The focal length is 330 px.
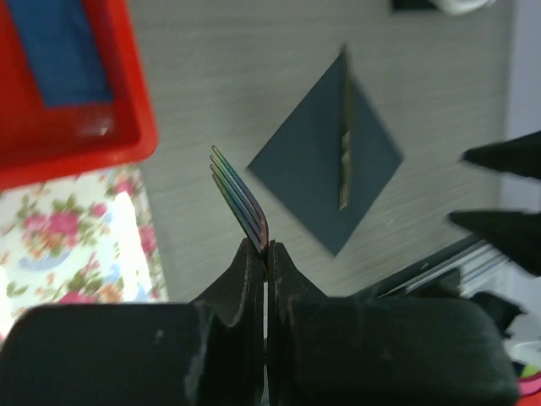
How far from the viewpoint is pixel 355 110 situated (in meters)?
0.462

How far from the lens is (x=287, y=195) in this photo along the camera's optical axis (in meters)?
0.428

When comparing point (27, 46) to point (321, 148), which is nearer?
point (27, 46)

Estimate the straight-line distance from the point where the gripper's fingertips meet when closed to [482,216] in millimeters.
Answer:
211

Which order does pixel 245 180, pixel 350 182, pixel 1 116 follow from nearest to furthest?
pixel 1 116 < pixel 245 180 < pixel 350 182

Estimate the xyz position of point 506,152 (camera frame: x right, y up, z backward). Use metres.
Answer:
(0.212, 0.047, -0.295)

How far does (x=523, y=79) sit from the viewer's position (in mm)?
648

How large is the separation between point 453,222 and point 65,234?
349 millimetres

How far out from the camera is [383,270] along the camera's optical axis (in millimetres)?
554

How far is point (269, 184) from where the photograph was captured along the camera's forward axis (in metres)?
0.410

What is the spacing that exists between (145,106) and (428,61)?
1.526ft

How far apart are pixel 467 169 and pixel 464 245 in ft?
0.525

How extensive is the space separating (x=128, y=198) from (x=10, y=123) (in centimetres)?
11.1

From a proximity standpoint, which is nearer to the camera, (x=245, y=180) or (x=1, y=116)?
(x=1, y=116)

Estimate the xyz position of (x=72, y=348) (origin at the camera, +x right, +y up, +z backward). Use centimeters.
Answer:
(-1.9, -1.3, -3.1)

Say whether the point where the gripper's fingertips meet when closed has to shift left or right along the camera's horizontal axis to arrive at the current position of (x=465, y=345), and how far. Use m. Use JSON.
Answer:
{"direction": "right", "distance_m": 0.022}

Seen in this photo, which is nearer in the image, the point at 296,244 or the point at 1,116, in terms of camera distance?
the point at 1,116

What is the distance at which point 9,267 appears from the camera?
28.6 cm

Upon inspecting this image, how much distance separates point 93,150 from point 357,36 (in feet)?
1.198

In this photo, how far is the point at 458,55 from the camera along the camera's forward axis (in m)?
0.558

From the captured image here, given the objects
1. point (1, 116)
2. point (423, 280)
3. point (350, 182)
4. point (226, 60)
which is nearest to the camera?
point (1, 116)

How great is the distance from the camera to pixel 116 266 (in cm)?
33.2

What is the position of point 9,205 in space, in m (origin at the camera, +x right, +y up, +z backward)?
(-0.223, -0.001, -0.279)

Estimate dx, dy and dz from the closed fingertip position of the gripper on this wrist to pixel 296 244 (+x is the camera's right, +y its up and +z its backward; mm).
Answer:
(37, -36, -300)

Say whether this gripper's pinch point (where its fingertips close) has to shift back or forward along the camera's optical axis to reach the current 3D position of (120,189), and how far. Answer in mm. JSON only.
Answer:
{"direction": "forward", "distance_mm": 172}

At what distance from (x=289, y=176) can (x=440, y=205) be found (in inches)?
13.64

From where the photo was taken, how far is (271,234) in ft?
1.397
